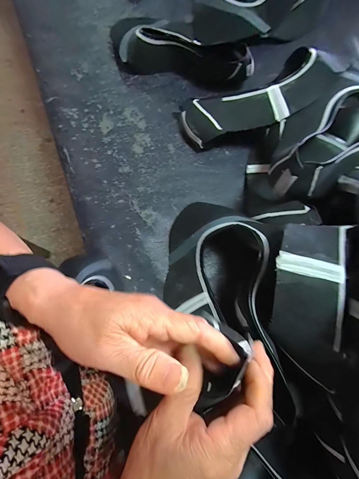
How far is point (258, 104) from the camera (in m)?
0.347
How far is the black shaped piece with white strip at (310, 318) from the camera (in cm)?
23.5
